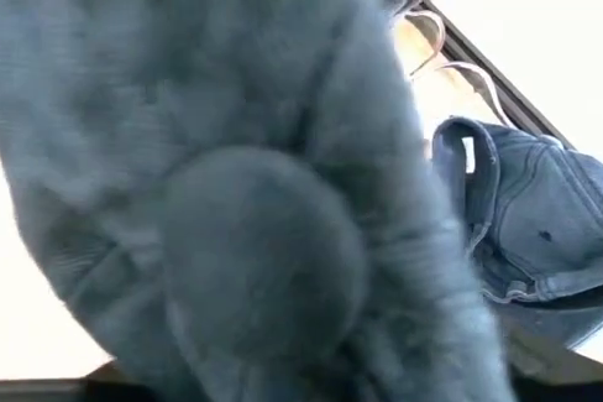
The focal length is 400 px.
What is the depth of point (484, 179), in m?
0.316
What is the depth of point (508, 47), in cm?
40.7
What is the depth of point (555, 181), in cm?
27.0
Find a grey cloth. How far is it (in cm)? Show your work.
Pixel: (575, 248)
Endpoints: (557, 141), (557, 308)
Apparent size = 308 - 141 = 167 px
Physical size ≈ 11.4 cm
Depth = focal length × physical size / apparent size = 400 × 11.4 / 167 = 27.3 cm
